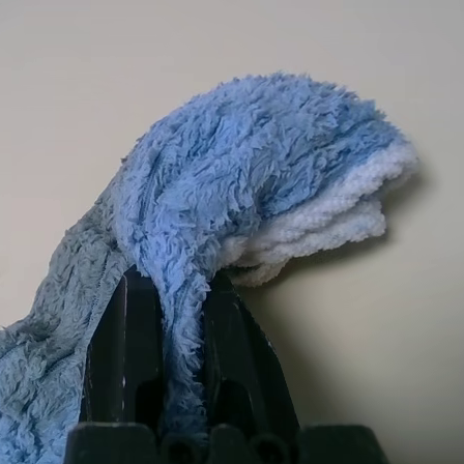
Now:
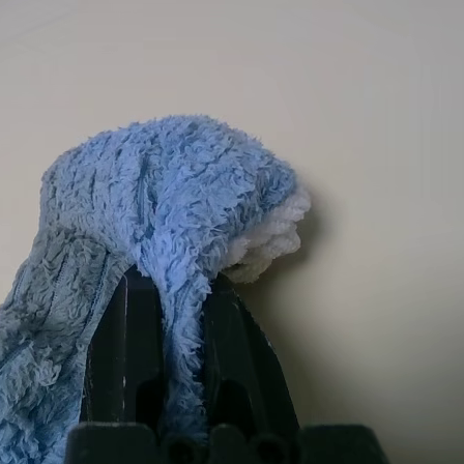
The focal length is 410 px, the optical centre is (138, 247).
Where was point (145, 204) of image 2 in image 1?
moved
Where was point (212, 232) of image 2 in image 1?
moved
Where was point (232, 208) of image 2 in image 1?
moved
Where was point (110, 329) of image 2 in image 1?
on the gripper
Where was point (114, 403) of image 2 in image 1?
on the gripper
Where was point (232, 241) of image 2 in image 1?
moved
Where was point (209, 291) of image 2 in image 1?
on the gripper
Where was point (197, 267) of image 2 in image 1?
moved
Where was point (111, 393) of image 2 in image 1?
on the gripper
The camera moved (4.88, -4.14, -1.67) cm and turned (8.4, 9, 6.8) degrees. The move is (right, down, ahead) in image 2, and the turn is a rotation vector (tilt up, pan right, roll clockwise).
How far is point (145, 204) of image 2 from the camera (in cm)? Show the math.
Same point in image 1: it moved, so can't triangulate
Depth by eye: about 11.2 cm
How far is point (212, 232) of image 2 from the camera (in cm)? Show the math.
Same point in image 1: it moved, so can't triangulate
Depth by eye: about 10.5 cm
